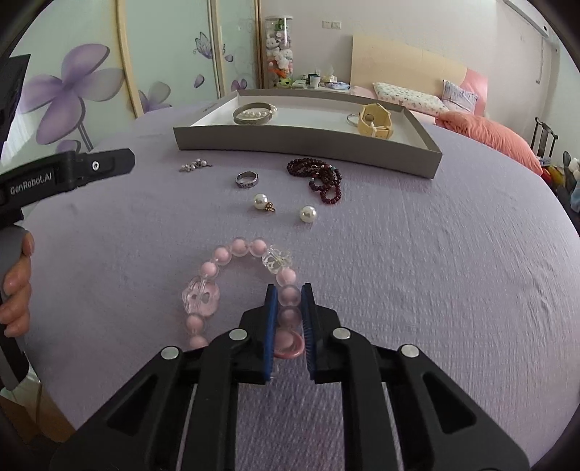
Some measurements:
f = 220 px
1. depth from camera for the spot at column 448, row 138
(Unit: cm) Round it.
About 32 cm.
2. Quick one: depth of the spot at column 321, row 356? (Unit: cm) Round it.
About 7 cm.
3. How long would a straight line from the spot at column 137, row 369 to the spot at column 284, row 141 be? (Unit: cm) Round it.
About 24 cm.
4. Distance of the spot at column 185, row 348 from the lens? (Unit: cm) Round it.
About 11 cm.
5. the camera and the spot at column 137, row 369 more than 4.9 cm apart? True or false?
True.
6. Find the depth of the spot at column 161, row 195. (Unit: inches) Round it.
About 8 in.
